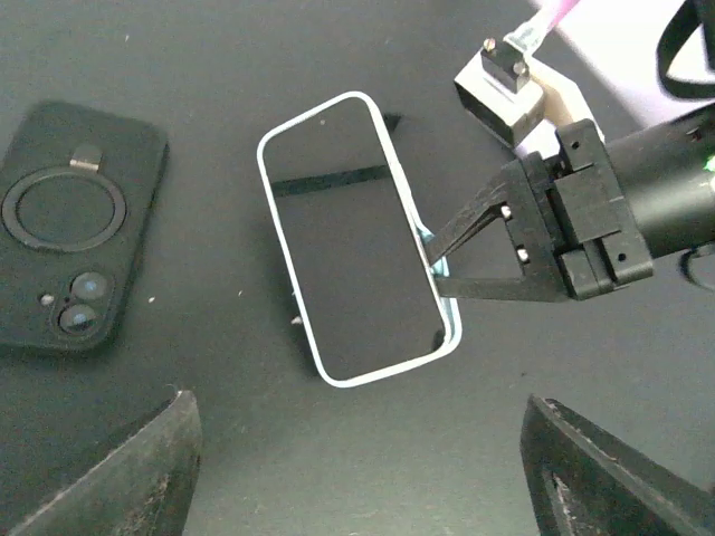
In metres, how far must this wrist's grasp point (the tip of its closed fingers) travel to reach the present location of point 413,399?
0.172

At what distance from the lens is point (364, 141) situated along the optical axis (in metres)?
0.234

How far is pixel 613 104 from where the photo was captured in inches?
20.44

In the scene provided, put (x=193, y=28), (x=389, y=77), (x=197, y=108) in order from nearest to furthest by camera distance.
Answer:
(x=197, y=108)
(x=193, y=28)
(x=389, y=77)

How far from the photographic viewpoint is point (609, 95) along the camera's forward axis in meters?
0.527

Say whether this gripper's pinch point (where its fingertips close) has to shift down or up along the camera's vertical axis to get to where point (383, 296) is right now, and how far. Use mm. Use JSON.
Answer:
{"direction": "up", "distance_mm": 20}

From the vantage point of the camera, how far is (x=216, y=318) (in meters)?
0.242

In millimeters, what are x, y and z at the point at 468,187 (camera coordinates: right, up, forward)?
(90, 69, 362)

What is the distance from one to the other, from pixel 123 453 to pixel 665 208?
19.7cm

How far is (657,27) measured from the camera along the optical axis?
1.761 feet

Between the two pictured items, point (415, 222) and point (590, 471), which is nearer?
point (590, 471)

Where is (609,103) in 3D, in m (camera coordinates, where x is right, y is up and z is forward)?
(0.298, 0.200, 0.517)

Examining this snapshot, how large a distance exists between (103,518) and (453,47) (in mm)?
498

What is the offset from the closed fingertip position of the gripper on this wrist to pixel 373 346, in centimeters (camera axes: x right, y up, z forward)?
(0.7, -0.5, 12.4)

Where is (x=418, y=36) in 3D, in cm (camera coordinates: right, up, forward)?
(6.0, 24.0, 44.4)

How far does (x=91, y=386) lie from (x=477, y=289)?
189mm

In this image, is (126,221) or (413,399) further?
(413,399)

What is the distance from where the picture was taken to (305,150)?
0.793 ft

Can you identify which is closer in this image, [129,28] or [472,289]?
[472,289]

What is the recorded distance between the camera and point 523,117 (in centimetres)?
20.8

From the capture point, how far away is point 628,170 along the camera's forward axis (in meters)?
0.178

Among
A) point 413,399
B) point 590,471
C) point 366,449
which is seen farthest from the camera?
point 413,399

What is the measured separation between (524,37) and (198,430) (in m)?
0.205

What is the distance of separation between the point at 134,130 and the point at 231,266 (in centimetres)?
10.5

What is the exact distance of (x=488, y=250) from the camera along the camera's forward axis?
335 mm

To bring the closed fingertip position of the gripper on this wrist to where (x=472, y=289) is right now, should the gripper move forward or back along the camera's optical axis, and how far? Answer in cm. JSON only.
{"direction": "forward", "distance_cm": 11.4}

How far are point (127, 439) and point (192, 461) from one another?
24 mm
